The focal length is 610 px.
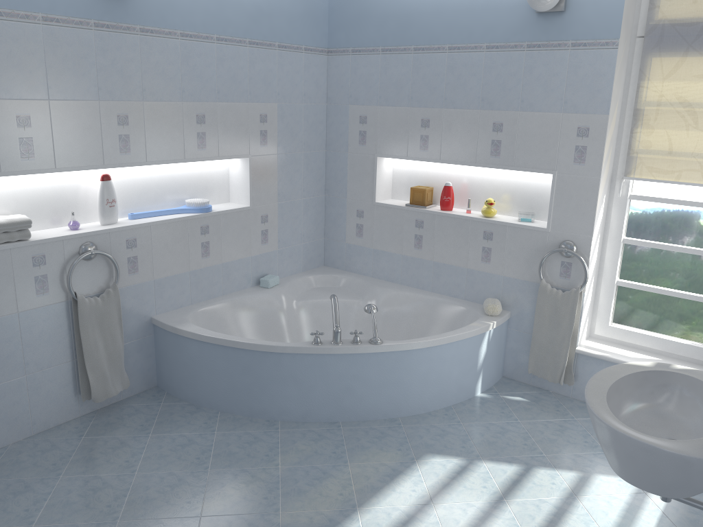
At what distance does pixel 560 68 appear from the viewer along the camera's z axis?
11.0 feet

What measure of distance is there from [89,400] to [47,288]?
27.6 inches

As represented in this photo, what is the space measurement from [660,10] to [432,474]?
2629 mm

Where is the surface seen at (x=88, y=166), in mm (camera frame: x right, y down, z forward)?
(-1333, -492, 3083)

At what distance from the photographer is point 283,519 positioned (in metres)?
2.55

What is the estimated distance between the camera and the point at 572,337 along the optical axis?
358cm

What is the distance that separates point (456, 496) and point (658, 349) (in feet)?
5.25

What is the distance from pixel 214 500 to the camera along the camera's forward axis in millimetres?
2663

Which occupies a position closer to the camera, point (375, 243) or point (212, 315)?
point (212, 315)

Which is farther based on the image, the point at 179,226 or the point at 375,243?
the point at 375,243

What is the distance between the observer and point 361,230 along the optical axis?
4442 millimetres

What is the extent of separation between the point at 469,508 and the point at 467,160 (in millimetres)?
2076

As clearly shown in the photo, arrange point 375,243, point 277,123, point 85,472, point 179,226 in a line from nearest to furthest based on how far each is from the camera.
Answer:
point 85,472
point 179,226
point 277,123
point 375,243

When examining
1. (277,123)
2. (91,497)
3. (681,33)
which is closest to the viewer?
(91,497)

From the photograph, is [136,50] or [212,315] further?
[212,315]

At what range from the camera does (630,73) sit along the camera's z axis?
3337mm

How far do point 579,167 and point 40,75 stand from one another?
2.79m

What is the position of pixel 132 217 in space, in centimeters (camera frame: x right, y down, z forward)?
(-125, -26, 347)

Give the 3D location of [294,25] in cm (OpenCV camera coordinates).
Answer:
(-37, -158, 403)

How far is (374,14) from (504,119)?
117 cm

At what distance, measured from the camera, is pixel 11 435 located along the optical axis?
119 inches

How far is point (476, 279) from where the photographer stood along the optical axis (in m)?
3.94

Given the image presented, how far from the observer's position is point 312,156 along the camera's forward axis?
173 inches
